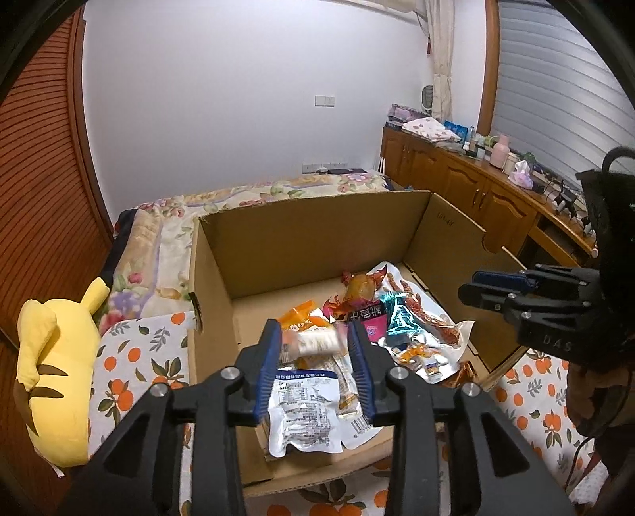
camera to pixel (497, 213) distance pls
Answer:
About 1093 millimetres.
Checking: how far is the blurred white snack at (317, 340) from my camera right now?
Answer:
About 243 millimetres.
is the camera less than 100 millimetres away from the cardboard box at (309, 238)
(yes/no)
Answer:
No.
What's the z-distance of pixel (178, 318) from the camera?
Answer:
About 270 millimetres.
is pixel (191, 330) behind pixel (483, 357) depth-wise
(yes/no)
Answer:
No.
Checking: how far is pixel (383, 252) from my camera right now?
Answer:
About 343 millimetres.
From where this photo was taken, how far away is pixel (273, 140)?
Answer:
About 1726 millimetres.
